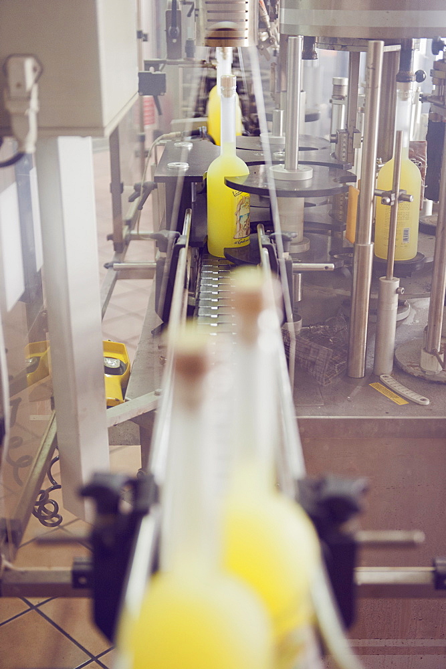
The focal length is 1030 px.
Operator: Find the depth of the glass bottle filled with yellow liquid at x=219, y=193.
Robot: Approx. 5.0 feet.
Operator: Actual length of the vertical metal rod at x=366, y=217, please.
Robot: Approx. 1.6 feet.
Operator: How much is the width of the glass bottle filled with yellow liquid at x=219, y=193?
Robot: Approx. 0.2 feet.
